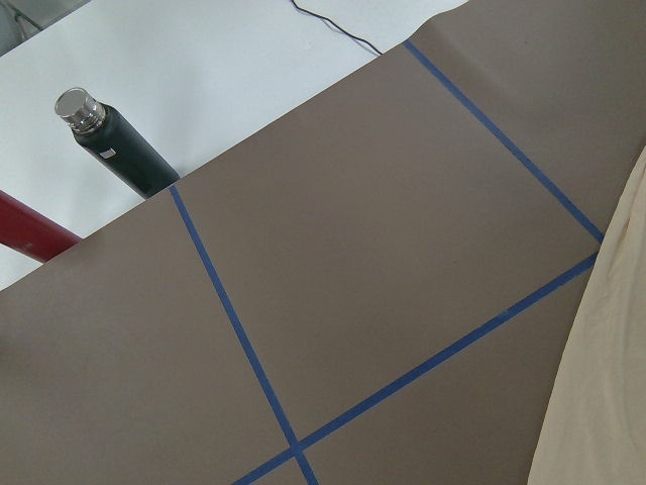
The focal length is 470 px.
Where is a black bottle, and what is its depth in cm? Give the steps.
Location: (99, 128)
Edges: (98, 159), (130, 126)
Apparent span = √((130 - 98)² + (159 - 126)²) = 46 px
True span ≈ 6.2 cm
Distance from the camera = focal length · true span / apparent span = 470 · 6.2 / 46 = 63.3 cm
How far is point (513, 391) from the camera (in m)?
0.475
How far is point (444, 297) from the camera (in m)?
0.527
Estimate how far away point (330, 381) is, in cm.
51.9
